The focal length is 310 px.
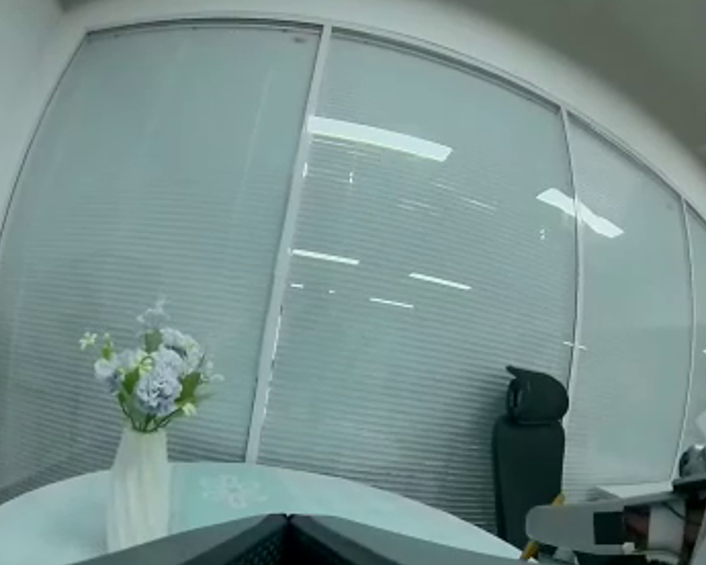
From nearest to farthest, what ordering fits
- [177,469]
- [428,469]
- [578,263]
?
1. [177,469]
2. [428,469]
3. [578,263]

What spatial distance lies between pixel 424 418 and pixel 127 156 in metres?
1.325

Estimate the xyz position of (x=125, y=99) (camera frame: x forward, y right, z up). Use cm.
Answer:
(96.4, -81.2, 76.1)

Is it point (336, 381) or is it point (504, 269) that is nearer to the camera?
point (336, 381)

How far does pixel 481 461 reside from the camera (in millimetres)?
904

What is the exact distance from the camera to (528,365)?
1.020 m

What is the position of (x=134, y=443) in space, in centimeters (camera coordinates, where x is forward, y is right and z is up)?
(23.6, -22.4, -15.6)

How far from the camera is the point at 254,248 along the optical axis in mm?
914

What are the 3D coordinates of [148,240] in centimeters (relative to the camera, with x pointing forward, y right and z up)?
(85.4, -62.5, 16.0)

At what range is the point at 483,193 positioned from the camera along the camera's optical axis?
1.132 meters

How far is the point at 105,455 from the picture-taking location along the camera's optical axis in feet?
2.155

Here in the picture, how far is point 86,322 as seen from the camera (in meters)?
0.750

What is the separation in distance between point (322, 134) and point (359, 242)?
1.334 ft

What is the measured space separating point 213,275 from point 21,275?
29.10 inches

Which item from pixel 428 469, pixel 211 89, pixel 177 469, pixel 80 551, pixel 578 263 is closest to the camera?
pixel 80 551

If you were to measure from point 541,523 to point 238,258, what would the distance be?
90.9 centimetres

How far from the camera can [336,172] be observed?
1024 mm

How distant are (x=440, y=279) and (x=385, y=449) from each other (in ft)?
1.845

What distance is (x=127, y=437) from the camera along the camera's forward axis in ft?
0.781

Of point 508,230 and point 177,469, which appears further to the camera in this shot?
point 508,230

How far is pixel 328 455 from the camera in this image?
80.6 cm

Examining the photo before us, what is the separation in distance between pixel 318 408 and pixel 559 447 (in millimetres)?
870
